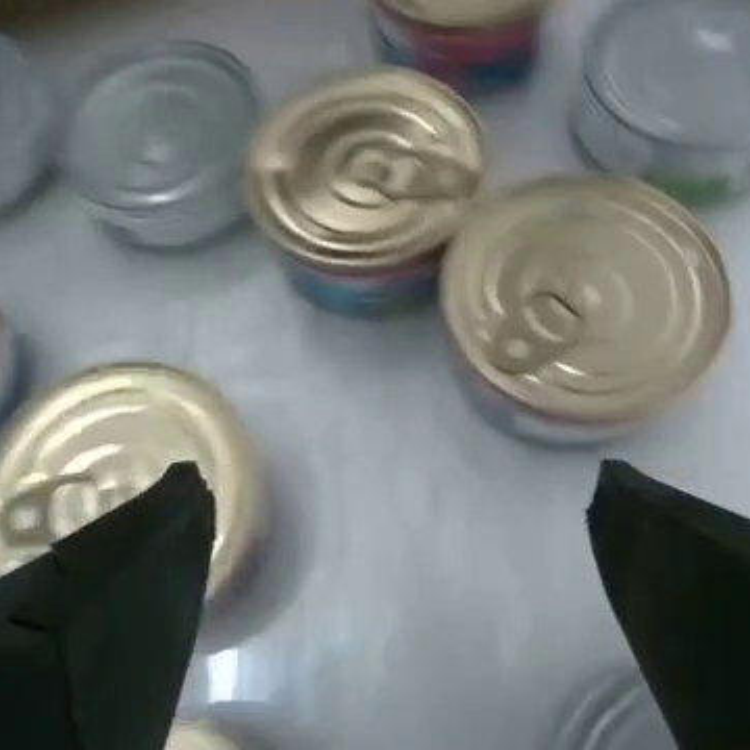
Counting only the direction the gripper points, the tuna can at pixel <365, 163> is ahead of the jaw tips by 15.4 cm.
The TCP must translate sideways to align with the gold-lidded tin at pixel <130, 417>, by 7.6 cm left.
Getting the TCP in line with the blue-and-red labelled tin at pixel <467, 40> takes 4.1 cm right and 9.1 cm up.
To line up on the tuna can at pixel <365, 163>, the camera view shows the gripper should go up.
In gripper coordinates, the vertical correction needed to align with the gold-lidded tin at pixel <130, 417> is 2.9 cm down.
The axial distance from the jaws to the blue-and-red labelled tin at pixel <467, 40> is 20.1 cm.
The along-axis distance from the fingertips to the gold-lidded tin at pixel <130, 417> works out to 10.1 cm.
